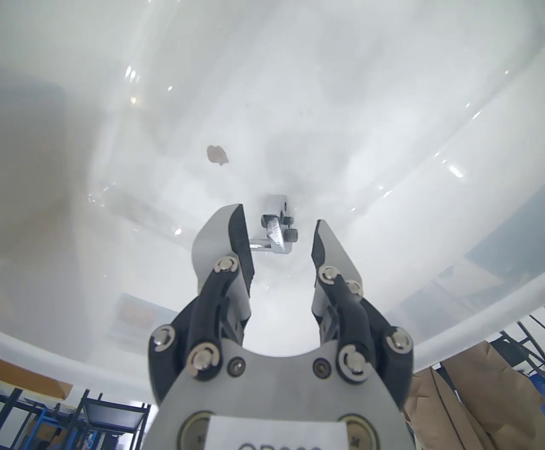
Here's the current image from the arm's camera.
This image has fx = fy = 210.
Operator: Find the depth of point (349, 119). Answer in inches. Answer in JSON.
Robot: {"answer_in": 5.0}
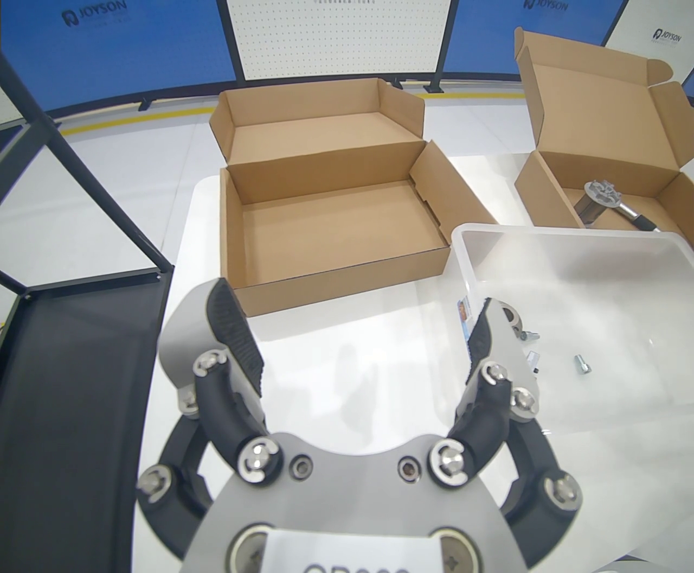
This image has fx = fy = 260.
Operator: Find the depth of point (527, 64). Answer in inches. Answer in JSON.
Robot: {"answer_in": 16.1}
